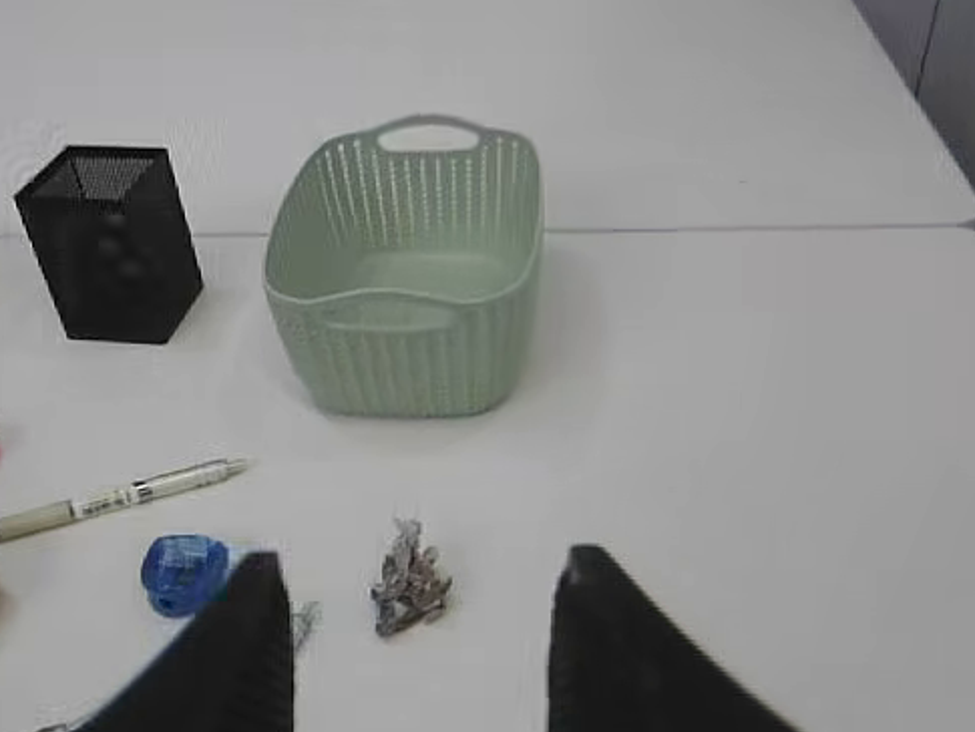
end effector to the paper scrap axial: 281mm
the paper scrap vertical alignment error from the gripper's centerline, hand camera: 209mm down
